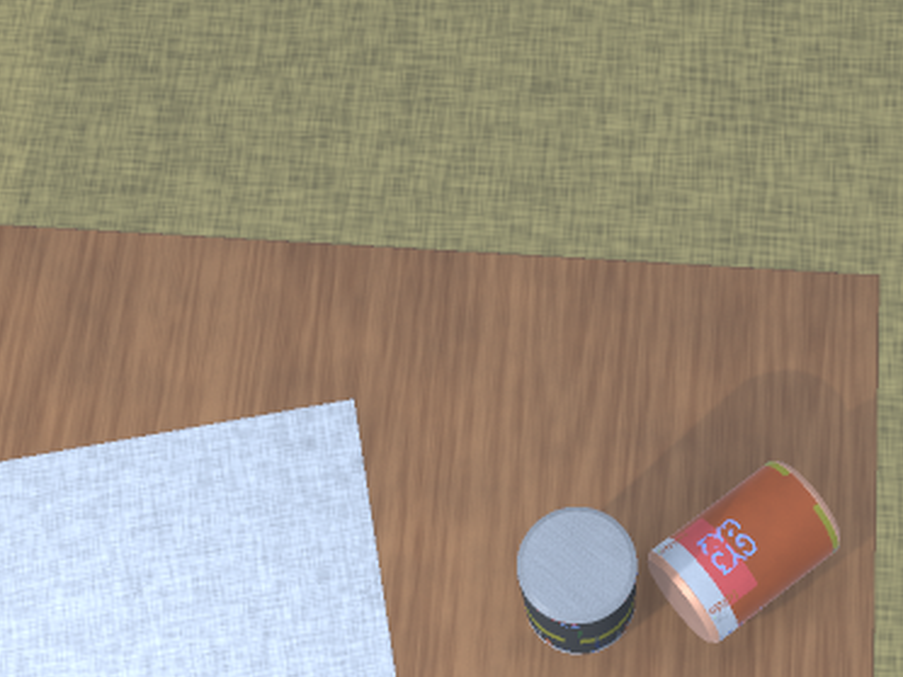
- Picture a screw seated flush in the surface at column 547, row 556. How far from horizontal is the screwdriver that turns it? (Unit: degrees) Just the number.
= 90
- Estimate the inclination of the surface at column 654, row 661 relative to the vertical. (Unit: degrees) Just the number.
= 90
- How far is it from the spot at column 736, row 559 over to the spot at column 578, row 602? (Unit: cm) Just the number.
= 11.2
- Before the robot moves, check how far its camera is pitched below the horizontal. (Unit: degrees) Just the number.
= 68
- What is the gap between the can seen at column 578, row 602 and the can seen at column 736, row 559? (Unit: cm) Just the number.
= 1.1
